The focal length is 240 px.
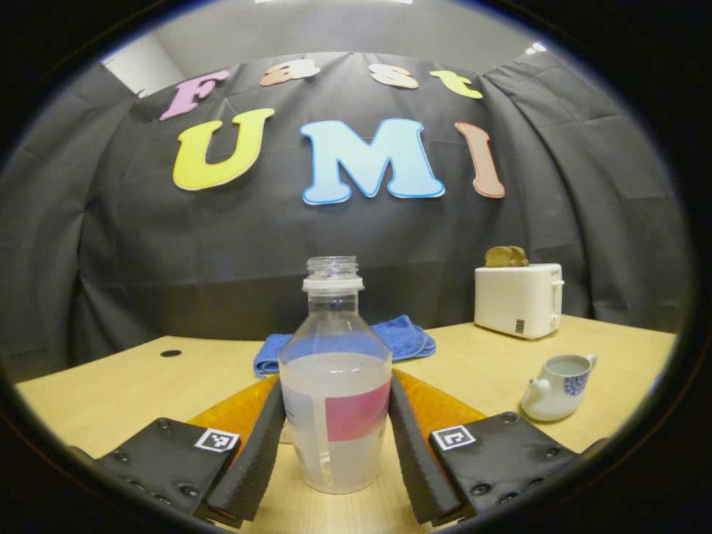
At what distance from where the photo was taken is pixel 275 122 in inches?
21.48

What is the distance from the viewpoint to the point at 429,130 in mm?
575

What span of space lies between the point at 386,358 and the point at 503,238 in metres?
0.665

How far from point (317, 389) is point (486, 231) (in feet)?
2.120

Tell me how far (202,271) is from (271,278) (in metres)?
0.195

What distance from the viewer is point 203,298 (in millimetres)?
520

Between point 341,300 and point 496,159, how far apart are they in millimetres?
813

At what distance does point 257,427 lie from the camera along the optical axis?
72mm

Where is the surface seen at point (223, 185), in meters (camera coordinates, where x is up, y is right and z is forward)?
(0.251, -0.346, 0.526)

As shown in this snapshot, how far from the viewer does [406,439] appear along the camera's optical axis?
70 mm

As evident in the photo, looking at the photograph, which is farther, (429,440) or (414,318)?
(414,318)

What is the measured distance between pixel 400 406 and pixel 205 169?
73.1cm

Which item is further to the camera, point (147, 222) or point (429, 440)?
point (147, 222)

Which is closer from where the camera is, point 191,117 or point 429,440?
point 429,440

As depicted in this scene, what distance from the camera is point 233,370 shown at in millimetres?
358

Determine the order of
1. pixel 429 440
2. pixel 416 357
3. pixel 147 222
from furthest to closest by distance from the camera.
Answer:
pixel 147 222 → pixel 416 357 → pixel 429 440

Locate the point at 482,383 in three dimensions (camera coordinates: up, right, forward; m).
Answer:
(-0.182, 0.184, 0.262)

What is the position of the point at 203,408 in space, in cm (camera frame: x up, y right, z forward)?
(-22.1, -20.2, 21.7)

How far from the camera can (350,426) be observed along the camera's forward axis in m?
0.091

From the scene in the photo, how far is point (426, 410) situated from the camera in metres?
0.088

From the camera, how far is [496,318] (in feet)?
1.480

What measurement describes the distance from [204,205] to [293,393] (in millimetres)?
621

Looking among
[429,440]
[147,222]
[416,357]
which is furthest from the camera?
[147,222]
